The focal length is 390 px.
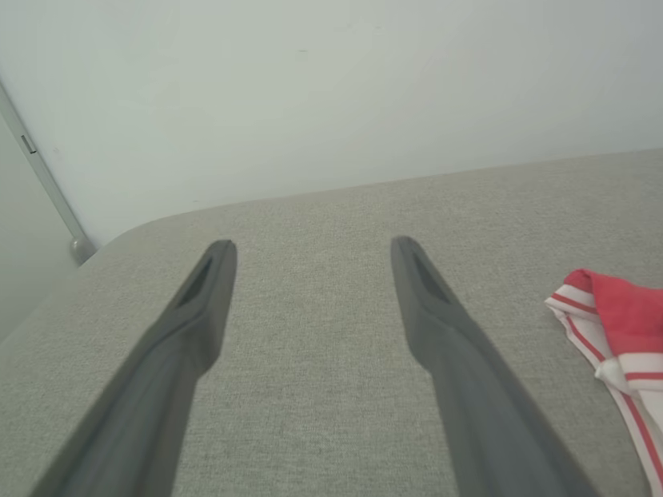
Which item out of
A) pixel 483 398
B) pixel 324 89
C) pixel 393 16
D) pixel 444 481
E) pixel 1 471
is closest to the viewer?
pixel 483 398

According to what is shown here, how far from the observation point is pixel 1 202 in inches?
26.55

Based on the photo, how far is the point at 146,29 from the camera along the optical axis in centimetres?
60.2

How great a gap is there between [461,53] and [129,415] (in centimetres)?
64.9

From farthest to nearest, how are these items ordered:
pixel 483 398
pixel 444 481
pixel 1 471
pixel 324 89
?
pixel 324 89, pixel 1 471, pixel 444 481, pixel 483 398

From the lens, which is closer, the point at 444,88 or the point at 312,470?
the point at 312,470

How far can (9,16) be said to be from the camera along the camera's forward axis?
608 millimetres

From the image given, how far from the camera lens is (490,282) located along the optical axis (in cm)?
29.4

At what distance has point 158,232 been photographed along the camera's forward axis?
0.52 meters

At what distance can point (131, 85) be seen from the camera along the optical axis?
0.66 m

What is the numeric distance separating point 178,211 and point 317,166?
309mm

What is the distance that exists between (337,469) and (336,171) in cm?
55.8

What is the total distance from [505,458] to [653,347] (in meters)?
0.20

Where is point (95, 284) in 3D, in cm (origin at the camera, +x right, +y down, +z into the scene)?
(-25.9, 3.9, 43.0)

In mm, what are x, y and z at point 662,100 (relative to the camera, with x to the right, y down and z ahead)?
(521, -232, 579)

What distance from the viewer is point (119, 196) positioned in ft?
2.60

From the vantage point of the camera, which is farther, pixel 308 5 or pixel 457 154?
pixel 457 154

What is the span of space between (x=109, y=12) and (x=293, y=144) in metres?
0.36

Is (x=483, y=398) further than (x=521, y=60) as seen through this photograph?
No

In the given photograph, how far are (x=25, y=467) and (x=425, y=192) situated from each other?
0.42 meters

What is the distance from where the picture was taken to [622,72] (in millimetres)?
564

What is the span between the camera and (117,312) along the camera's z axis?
366 mm

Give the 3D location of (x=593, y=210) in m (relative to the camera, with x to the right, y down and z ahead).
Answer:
(0.237, -0.034, 0.347)
